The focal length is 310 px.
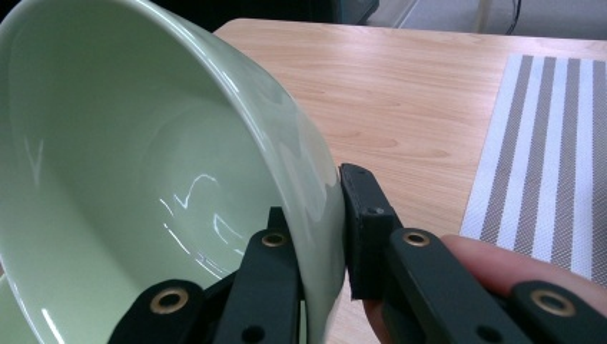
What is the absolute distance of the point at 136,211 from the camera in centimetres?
16.6

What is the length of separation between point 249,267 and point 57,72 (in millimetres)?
105

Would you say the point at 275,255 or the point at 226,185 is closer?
the point at 275,255

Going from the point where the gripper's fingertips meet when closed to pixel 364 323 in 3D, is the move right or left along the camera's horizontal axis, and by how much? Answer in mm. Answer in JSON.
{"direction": "right", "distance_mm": 34}

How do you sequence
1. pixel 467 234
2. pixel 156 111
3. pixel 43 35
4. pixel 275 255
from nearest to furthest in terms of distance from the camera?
pixel 275 255 → pixel 43 35 → pixel 156 111 → pixel 467 234

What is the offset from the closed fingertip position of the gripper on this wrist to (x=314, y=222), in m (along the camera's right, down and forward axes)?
(-0.006, 0.005, -0.042)

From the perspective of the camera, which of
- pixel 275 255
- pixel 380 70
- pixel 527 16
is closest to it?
pixel 275 255

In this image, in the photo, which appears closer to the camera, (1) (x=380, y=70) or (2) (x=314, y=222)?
(2) (x=314, y=222)

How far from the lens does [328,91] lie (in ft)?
1.321

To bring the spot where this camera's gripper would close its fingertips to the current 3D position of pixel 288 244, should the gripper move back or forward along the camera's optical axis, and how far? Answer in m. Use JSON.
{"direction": "back", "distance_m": 0.040}

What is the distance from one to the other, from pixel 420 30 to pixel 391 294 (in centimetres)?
48.7

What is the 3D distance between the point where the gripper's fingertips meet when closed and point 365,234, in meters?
0.039

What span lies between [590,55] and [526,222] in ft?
0.871

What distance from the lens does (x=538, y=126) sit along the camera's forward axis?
0.302 meters

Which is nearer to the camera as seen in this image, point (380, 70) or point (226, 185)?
point (226, 185)

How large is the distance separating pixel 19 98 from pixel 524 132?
370 mm

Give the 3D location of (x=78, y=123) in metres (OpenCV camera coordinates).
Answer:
(-0.099, -0.021, 0.137)

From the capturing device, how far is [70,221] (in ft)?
0.484

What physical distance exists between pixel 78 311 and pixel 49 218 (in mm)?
43

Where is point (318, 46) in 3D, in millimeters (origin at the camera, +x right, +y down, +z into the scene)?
(25, -196, 486)

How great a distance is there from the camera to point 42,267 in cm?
13.2

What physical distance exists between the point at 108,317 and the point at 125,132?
0.283 ft

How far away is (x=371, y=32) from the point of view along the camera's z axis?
490mm

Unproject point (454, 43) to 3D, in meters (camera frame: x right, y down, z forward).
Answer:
(0.209, -0.177, 0.427)

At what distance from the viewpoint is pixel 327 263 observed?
74 mm

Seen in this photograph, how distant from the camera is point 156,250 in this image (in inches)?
6.58

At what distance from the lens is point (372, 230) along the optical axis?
0.244 feet
